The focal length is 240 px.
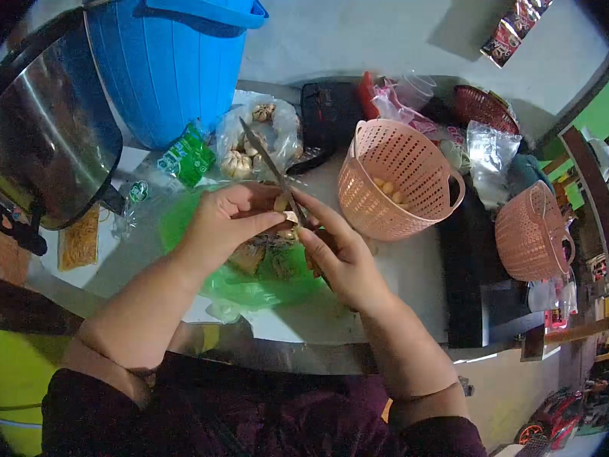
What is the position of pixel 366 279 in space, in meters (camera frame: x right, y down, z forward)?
(0.064, 0.052, 0.233)

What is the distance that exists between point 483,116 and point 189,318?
633mm

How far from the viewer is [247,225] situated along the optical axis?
0.756 feet

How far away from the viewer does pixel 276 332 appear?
0.952 ft

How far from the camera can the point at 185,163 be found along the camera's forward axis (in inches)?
13.32

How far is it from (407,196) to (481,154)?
0.176 metres

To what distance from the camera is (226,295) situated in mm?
278

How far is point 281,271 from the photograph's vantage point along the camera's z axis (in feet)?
1.042

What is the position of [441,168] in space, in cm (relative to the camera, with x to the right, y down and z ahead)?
(23.4, -10.6, 34.2)

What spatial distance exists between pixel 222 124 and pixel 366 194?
26.6cm

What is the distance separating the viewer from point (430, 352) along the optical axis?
23.1 cm

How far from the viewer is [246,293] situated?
27.7cm

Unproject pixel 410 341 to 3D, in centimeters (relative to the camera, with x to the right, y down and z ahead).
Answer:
(12.5, 13.0, 23.0)

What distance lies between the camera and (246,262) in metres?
0.298

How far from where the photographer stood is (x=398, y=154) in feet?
1.286
